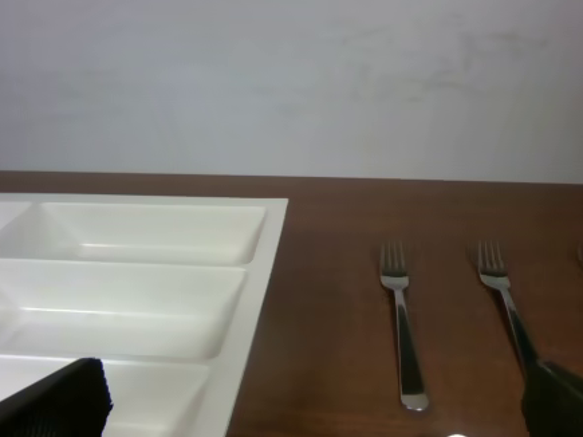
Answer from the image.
For a straight-on approach to the shiny fork handle near (414, 398), shift the end effector 6.9 cm right and 15.9 cm down.
Lining my fingers up with the glossy slim-handled fork near (489, 260) takes a sideways move of 17.8 cm right.
Ignoring sideways offset, the shiny fork handle near (414, 398) is ahead of the fingertips along the gripper's axis by 14.5 cm.
Ignoring sideways offset, the glossy slim-handled fork near (489, 260) is ahead of the fingertips along the gripper's axis by 31.1 cm.
